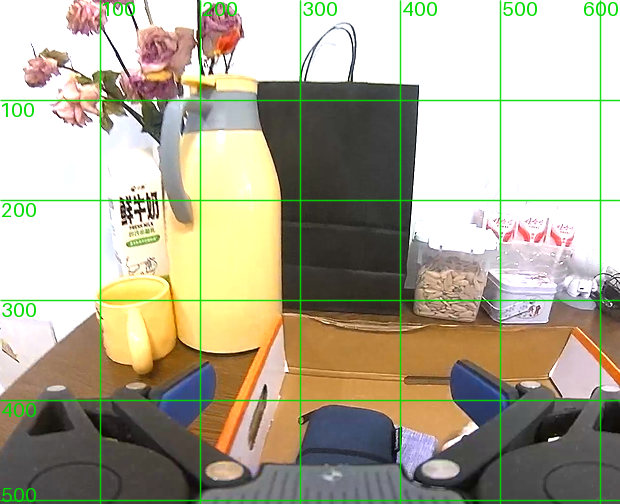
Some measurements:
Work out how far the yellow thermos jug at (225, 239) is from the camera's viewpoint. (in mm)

379 millimetres.

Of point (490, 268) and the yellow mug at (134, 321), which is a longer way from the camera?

Point (490, 268).

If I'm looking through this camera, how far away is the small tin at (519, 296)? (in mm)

476 millimetres.

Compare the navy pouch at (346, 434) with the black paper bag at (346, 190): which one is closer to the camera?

The navy pouch.

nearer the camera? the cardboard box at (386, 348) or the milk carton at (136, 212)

The cardboard box.

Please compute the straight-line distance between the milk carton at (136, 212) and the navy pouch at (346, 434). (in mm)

391 millimetres.

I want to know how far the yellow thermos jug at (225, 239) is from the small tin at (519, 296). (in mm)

413 millimetres.

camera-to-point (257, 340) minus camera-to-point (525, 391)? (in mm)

330 millimetres.

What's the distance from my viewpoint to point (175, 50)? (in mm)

374 millimetres.

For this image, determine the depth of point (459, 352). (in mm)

347 millimetres.

